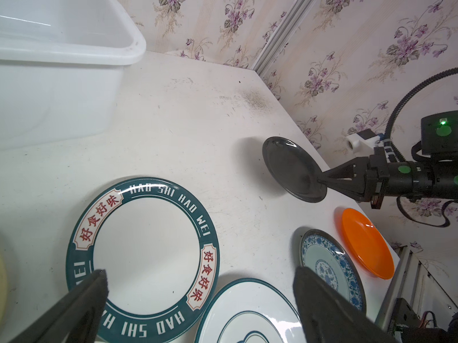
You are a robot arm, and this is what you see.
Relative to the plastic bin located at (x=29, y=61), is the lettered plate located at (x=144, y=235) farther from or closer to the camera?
Farther
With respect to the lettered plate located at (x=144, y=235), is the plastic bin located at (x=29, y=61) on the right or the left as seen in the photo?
Left
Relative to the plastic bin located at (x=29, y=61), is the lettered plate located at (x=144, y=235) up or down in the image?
Down
